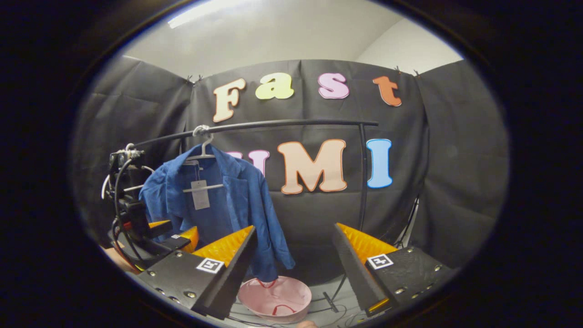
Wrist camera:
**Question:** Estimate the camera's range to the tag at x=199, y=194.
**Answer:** 0.340 meters

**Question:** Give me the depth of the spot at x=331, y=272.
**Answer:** 0.734 meters

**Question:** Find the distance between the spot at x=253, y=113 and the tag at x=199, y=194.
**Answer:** 0.674 meters

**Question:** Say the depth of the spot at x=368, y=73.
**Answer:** 0.673 meters

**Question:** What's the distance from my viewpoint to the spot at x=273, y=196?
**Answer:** 0.787 meters

